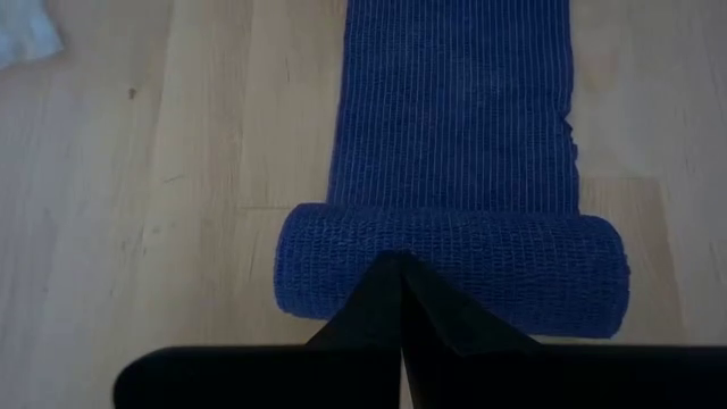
(1) Is a small leftward camera yaw a good way to centre the small roll at [539, 265]?
Solution: no
(2) To tow the small roll at [539, 265] toward the nearer side edge of the picture, do you pull it right?
Solution: yes
